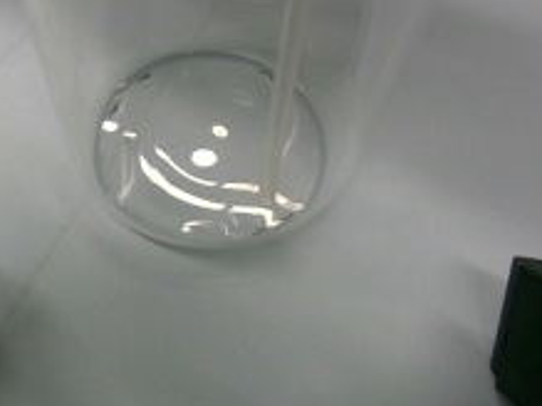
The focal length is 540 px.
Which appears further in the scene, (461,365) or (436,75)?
(436,75)

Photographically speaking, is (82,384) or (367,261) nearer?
(82,384)

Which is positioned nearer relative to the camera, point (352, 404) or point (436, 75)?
point (352, 404)

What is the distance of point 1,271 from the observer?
0.095 meters

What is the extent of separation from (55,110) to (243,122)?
1.65 inches

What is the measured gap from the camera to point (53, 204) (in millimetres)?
103

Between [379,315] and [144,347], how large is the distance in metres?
0.044

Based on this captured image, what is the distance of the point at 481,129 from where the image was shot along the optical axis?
0.129 meters

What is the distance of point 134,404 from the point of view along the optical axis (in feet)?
0.287

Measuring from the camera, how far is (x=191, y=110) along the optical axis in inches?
4.73

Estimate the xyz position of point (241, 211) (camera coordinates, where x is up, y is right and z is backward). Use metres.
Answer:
(-0.002, -0.006, -0.109)

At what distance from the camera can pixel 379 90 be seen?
0.131m

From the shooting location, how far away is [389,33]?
14.1 cm

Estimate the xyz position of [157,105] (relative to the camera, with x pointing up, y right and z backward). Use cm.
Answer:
(2.2, -2.6, -11.9)

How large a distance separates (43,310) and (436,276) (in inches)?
2.94

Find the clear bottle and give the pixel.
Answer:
(211, 149)

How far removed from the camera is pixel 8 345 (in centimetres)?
8.8

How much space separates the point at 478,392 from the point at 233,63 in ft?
0.280
